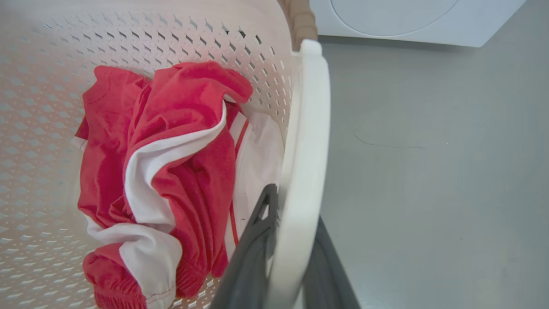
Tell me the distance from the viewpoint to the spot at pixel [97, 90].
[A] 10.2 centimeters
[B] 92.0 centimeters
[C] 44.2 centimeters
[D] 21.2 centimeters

D

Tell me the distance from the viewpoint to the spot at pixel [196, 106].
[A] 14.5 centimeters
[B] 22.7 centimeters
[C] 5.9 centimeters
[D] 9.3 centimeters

A

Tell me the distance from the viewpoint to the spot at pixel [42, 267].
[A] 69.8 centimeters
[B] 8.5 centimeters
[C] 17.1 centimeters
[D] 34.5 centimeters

C

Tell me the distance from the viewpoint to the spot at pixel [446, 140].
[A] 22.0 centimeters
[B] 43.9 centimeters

A

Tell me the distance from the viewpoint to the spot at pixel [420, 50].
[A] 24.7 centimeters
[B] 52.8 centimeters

A

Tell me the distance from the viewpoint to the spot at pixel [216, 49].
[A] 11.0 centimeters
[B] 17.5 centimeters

B

